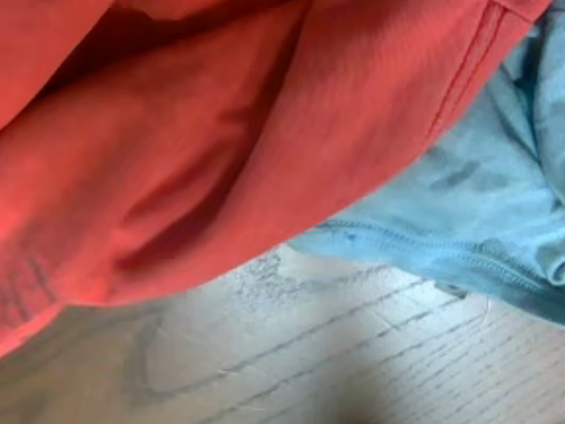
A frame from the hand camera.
Q: What's the camera depth reading for the surface at (122, 228)?
A: 237mm
Q: How much distance separates the camera from the surface at (46, 171)?
A: 233mm
Q: Depth to the surface at (554, 161), please.
A: 249mm
Q: Tell me the distance between the surface at (128, 222) and the surface at (152, 93).
A: 49mm
Q: Camera-to-surface at (128, 222) range?
A: 237mm
Q: Less than 500mm from the camera: is that where the surface at (152, 93) is?
A: yes
Q: What is the depth value of the surface at (69, 246)?
A: 239mm
